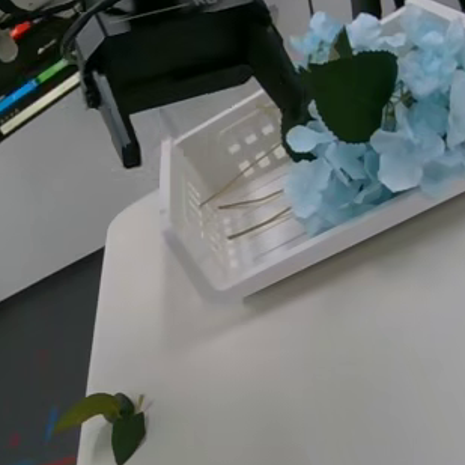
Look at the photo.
I'd like to know the width of the broad leaf seen at (352,100). Use millimeters. Return JSON.
Answer:
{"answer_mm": 63}
What's the distance from my viewpoint to the broad leaf seen at (352,100), in millimeters? Return JSON.
Answer:
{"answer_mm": 498}
